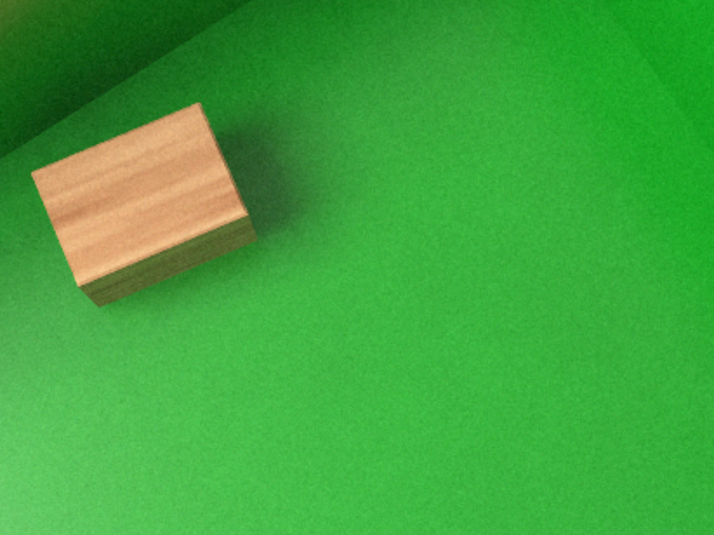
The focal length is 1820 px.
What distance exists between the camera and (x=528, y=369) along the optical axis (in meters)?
0.687

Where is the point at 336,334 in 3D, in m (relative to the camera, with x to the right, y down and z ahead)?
(-0.008, 0.025, 0.691)

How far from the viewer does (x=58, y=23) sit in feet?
2.035

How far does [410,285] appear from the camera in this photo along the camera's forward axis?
694mm

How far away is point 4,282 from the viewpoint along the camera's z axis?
2.285ft

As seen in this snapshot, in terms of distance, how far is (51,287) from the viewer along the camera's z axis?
0.696m

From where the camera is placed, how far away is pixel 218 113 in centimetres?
70.7

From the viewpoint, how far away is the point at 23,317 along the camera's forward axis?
694mm

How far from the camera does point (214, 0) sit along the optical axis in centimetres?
69.1

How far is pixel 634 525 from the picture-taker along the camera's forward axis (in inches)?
26.62

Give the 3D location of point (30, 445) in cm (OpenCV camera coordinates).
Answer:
(-12.2, 6.7, 68.5)
